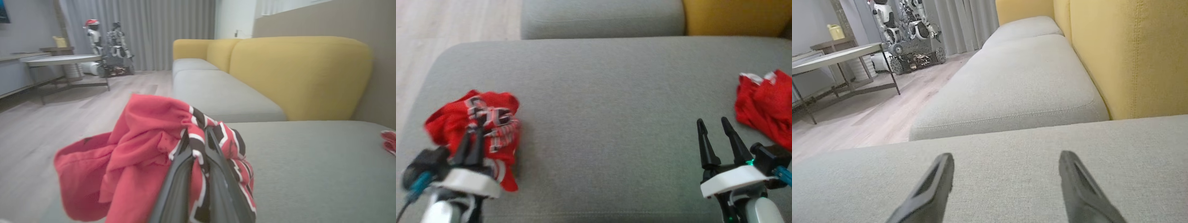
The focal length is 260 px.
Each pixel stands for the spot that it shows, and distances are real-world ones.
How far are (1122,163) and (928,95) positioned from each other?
2.10 m

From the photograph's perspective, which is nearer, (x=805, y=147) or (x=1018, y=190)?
(x=1018, y=190)

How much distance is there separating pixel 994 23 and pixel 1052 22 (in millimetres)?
1735

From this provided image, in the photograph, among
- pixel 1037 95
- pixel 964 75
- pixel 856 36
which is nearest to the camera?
pixel 1037 95

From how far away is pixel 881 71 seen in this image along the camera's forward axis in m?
3.87

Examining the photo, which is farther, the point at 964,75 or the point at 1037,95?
the point at 964,75

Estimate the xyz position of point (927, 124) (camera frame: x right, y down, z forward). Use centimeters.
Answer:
(-17.6, 3.7, 75.2)

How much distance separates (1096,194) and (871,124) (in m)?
2.04

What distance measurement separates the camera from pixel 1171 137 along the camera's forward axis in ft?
1.23

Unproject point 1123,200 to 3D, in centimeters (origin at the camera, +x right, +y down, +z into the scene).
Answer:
(14.8, 9.9, 27.5)

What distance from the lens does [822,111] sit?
8.400 feet

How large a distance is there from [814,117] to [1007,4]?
2.19m

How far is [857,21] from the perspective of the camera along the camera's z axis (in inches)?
155.54

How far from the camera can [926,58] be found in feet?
11.57

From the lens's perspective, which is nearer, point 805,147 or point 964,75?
point 964,75

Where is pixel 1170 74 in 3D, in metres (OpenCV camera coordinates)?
(0.368, -0.077, 0.526)

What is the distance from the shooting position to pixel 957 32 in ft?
13.08

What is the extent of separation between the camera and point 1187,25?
19.11 inches

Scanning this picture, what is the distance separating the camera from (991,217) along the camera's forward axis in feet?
0.97

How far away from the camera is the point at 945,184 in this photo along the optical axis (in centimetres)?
9.2

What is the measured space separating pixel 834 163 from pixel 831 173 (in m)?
0.05

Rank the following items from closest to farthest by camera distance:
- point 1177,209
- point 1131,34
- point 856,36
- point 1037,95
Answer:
point 1177,209
point 1131,34
point 1037,95
point 856,36

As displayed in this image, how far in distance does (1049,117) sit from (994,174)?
1.099ft
